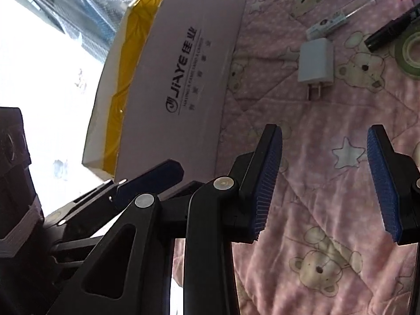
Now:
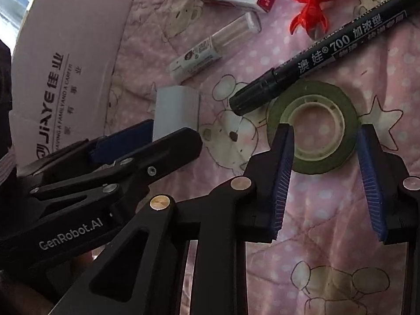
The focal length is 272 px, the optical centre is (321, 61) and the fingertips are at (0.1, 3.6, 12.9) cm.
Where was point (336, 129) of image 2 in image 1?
out of view
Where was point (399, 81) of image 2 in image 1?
out of view
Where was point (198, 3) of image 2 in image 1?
out of view
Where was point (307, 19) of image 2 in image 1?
out of view
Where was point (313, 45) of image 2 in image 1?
[416, 5]
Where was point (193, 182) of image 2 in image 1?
[332, 105]
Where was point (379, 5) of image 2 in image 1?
out of view
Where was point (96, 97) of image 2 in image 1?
[221, 68]
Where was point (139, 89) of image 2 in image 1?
[272, 53]
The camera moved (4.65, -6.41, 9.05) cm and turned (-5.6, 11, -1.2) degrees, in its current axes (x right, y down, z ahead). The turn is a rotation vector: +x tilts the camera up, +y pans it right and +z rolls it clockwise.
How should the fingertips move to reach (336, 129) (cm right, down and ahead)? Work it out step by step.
Match in image 1: out of view, so can't triangulate
Depth by eye ≈ 13.2 cm
Right of the camera = (x − centre x) × depth ÷ focal length = (336 − 321) × 13.2 ÷ 272 = 0.7 cm
Down from the camera = (y − centre y) × depth ÷ focal length = (129 − 61) × 13.2 ÷ 272 = 3.3 cm
Offset = (right, down, depth) − fingertips = (0.7, 3.3, 13.2) − (0.1, 3.6, 12.9) = (0.6, -0.3, 0.3) cm
Between the fingers? yes
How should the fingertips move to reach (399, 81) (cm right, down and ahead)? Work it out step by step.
Match in image 1: out of view, so can't triangulate
Depth by eye ≈ 13.1 cm
Right of the camera = (x − centre x) × depth ÷ focal length = (399 − 321) × 13.1 ÷ 272 = 3.8 cm
Down from the camera = (y − centre y) × depth ÷ focal length = (81 − 61) × 13.1 ÷ 272 = 1.0 cm
Offset = (right, down, depth) − fingertips = (3.8, 1.0, 13.1) − (0.1, 3.6, 12.9) = (3.7, -2.6, 0.2) cm
Between the fingers? no
